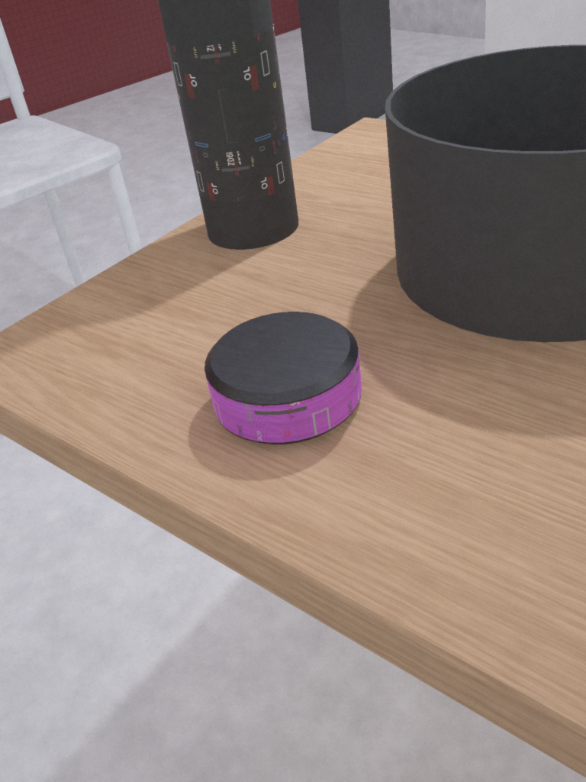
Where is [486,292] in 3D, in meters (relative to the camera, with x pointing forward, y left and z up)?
(0.432, -0.113, 0.058)

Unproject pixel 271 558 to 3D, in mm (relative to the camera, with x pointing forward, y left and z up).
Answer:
(336, 10, -76)

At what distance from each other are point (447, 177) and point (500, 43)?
68.1 cm

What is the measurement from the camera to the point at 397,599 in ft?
1.01

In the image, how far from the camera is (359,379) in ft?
1.33

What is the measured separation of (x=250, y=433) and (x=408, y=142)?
18.8 cm

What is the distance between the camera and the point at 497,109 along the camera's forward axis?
0.54 m

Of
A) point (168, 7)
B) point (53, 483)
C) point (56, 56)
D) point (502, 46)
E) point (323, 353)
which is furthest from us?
point (56, 56)

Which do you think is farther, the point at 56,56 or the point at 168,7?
the point at 56,56

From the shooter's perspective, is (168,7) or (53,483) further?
(53,483)

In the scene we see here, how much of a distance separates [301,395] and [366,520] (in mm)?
71

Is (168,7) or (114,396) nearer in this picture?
(114,396)

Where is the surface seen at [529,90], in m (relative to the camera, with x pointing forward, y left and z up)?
(0.533, -0.170, 0.216)

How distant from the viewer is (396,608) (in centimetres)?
30.6

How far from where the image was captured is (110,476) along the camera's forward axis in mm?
402

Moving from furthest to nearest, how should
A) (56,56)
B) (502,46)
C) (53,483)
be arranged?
(56,56) > (53,483) > (502,46)

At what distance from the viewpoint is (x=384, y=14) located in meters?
2.59

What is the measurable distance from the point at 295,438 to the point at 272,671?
0.72 meters

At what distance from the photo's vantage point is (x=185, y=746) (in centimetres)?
94.3

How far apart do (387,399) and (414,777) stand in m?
0.65

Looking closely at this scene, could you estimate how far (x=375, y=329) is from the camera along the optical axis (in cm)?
47.1

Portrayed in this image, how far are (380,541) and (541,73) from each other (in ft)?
1.23

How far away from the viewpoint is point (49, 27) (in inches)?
127.73
